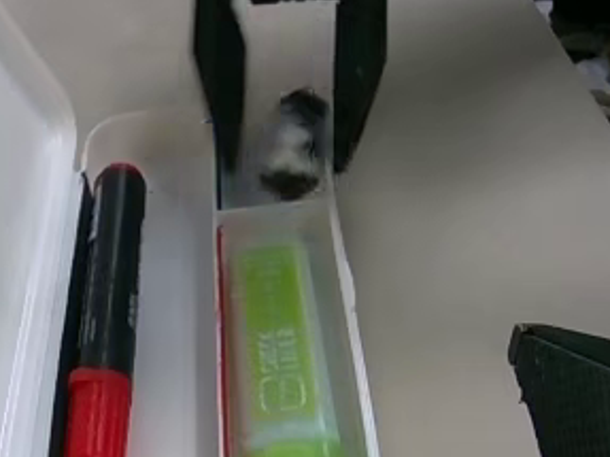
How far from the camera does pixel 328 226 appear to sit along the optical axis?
0.272 m

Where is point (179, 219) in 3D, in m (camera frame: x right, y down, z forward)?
(-0.045, -0.003, 0.297)

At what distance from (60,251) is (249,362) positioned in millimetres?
75

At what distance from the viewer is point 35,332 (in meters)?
0.242

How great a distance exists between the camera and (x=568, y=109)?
0.324m

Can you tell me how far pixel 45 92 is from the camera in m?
0.293

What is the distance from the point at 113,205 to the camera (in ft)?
0.905

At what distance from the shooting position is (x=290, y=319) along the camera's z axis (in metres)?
0.251

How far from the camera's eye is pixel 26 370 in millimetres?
233

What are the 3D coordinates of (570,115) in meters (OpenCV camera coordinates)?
(0.094, -0.040, 0.322)

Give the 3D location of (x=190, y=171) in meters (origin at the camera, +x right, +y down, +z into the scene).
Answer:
(-0.043, -0.021, 0.314)

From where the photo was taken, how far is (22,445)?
21.9 centimetres

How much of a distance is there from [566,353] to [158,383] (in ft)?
0.574

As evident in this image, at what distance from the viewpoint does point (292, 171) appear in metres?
0.290
